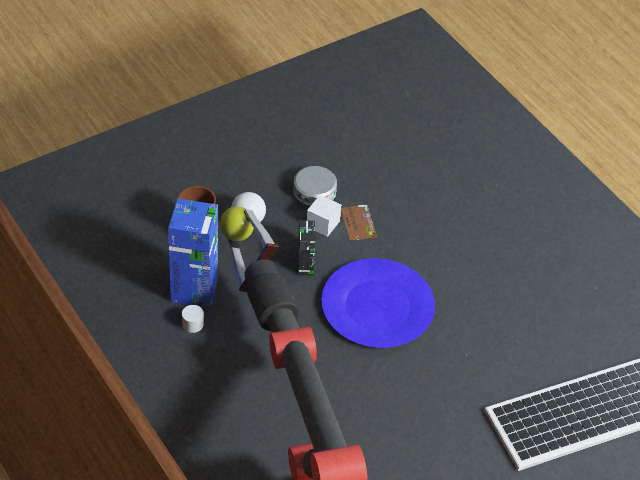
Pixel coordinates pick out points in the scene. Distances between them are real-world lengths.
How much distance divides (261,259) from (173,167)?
403mm

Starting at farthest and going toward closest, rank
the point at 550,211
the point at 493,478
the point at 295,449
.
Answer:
the point at 550,211, the point at 493,478, the point at 295,449

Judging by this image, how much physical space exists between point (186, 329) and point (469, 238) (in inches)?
23.11

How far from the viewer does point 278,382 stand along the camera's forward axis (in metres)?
2.464

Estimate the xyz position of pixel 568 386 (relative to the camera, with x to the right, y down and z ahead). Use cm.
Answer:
(43.9, 25.9, 247.2)

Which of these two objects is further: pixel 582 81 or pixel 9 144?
pixel 582 81

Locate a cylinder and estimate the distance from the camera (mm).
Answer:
[192,318], 2507 mm

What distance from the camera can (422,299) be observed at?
2591 mm

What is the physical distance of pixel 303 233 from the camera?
259.7 centimetres

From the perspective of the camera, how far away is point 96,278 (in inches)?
102.21

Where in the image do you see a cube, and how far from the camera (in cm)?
(324,215), 266.7 cm

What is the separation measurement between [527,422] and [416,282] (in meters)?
0.356

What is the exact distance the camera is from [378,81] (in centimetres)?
299.3

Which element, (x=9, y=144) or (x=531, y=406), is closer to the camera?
(x=531, y=406)

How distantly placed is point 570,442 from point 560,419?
48mm

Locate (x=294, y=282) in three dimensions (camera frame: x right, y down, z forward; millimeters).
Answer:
(-48, 80, 2616)

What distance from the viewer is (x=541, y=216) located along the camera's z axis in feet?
9.058

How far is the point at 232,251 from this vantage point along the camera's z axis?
257.1 cm

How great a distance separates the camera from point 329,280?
8.547ft
